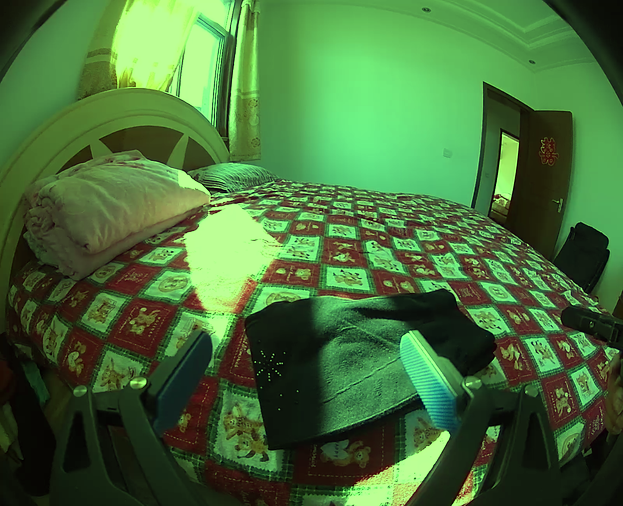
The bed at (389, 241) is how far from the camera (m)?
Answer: 0.637 metres
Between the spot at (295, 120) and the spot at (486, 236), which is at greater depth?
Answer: the spot at (295, 120)
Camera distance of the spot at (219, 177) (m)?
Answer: 1.092 metres
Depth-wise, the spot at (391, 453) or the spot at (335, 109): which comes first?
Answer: the spot at (391, 453)
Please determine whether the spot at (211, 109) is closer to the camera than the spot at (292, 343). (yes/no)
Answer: no
